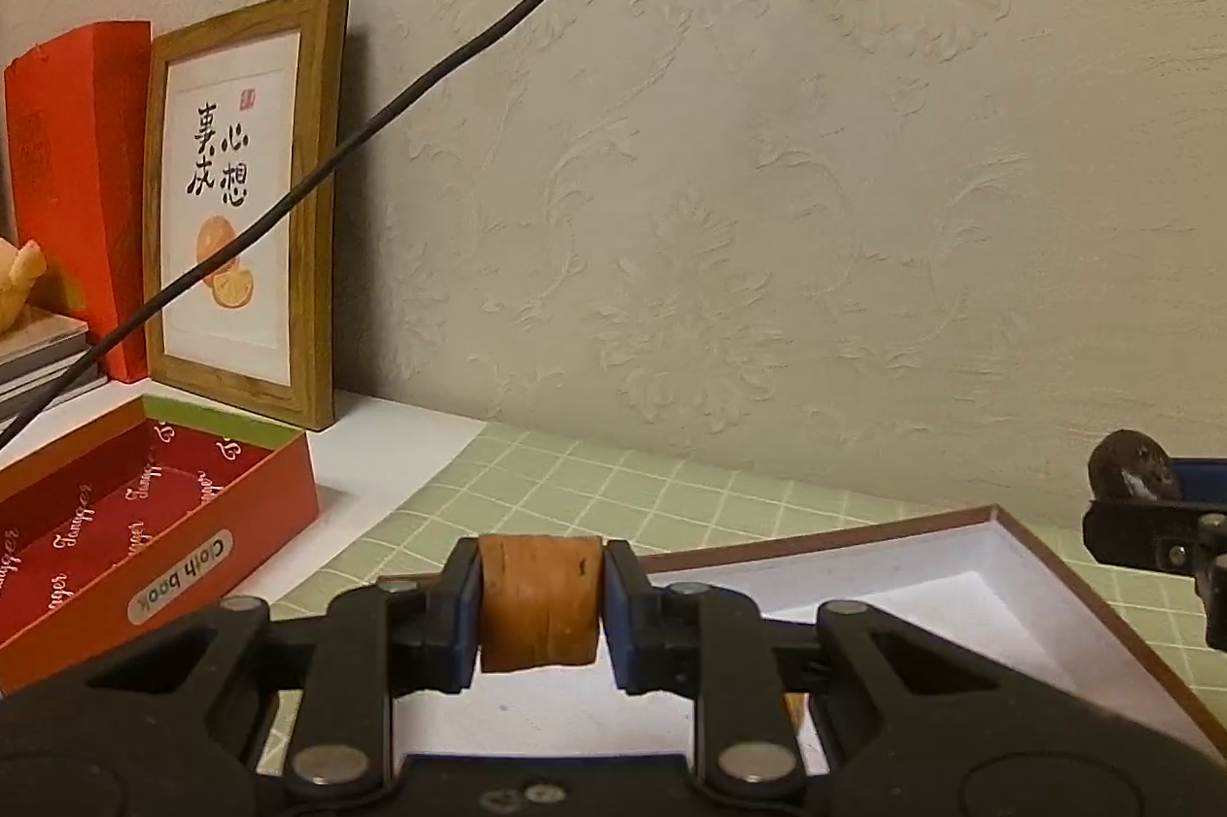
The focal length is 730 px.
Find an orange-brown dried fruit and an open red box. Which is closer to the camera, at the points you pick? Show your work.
Orange-brown dried fruit: at (541, 601), depth ≈ 13.0 cm
Open red box: at (108, 533), depth ≈ 41.0 cm
Depths: 13.0 < 41.0
Closer to the camera: orange-brown dried fruit
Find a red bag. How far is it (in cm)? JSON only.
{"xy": [79, 183], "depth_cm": 59.4}
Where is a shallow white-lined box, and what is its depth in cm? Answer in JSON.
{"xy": [993, 582], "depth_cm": 33.8}
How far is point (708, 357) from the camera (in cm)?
48.7
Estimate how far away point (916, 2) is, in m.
0.345
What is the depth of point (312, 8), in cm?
47.3
